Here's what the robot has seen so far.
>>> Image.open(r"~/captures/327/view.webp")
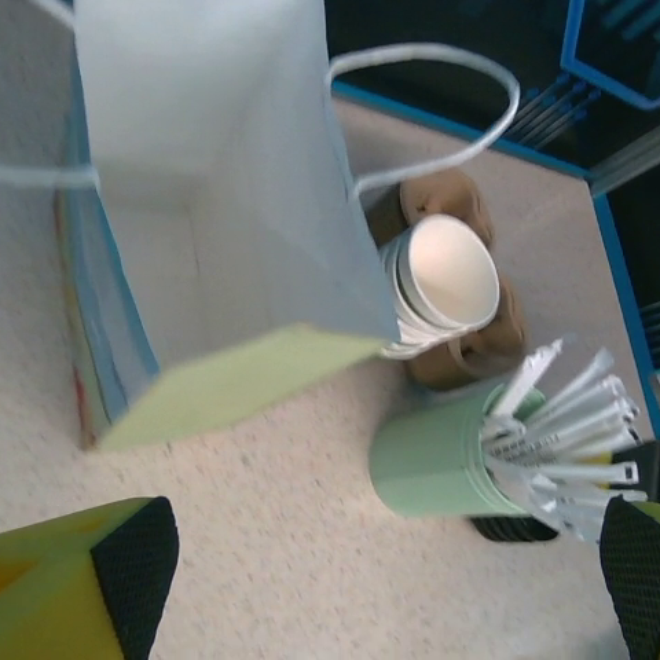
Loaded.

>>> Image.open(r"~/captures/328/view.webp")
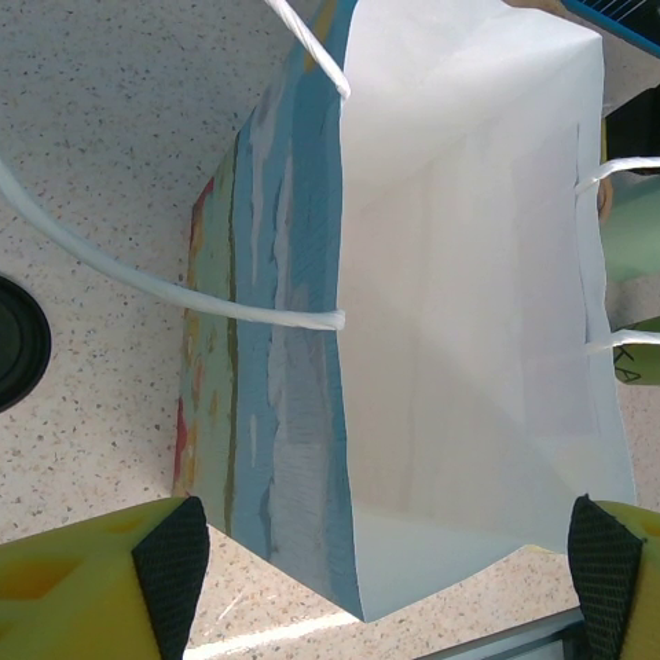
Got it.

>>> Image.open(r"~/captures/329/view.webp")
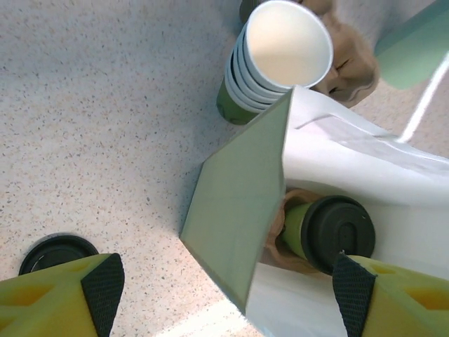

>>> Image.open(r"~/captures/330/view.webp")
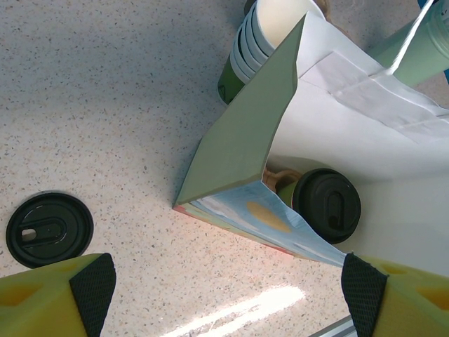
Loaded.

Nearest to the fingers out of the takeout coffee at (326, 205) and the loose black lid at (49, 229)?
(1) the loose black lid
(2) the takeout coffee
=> (2)
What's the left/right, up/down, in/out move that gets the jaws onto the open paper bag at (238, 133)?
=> 7 mm right; 4 mm up; 123 mm forward
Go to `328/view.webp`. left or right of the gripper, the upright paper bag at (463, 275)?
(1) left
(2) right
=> (2)
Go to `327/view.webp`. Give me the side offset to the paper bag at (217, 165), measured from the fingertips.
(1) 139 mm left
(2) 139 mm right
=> (1)
